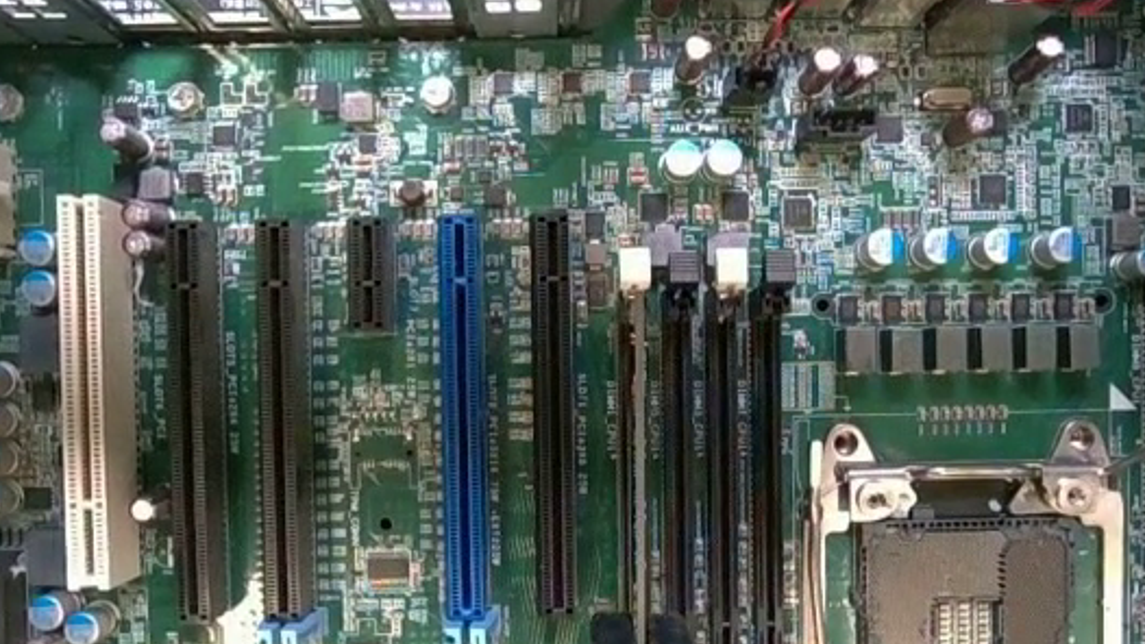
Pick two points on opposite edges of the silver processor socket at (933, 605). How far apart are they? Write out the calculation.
True size ~ 7.5 cm
Opposite edges: (810, 605), (1124, 605)
Apparent size = 1124 - 810 = 314 px
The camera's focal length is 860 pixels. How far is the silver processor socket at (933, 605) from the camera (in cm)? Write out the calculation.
Depth = focal length * true size / apparent size = 860 * 7.5 / 314 = 20.5 cm
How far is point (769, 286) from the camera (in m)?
0.181
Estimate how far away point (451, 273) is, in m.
0.188
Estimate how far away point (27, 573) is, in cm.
19.0
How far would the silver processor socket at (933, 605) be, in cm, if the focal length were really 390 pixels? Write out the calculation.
Depth = focal length * true size / apparent size = 390 * 7.5 / 314 = 9.3 cm
